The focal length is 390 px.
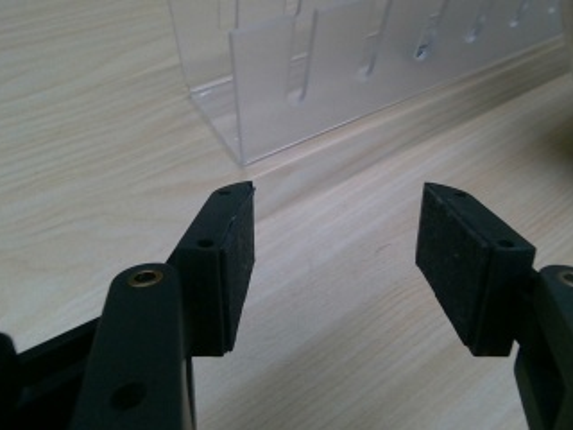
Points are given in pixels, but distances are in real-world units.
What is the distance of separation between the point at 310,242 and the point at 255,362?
0.177 feet

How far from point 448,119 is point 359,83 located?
64 mm

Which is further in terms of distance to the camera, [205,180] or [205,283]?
[205,180]

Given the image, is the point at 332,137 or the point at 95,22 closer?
the point at 332,137

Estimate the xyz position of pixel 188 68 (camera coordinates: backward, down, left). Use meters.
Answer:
(-0.210, -0.078, 0.052)

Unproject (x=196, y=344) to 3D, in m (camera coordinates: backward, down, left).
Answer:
(-0.082, 0.027, 0.019)

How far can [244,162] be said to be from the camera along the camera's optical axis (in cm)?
18.7

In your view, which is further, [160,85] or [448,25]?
[160,85]

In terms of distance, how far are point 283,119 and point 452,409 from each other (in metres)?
0.134

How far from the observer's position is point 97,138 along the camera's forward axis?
0.654ft

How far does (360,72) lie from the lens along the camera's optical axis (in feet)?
0.604

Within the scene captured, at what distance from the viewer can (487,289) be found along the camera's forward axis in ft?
0.245

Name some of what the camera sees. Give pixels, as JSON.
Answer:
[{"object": "clear rack", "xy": [335, 74]}]

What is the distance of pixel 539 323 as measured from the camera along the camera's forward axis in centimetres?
6.7

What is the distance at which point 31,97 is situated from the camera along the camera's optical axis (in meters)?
0.216

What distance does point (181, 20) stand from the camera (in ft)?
0.627

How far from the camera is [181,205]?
0.176m

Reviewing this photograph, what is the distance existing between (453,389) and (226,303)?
98 millimetres
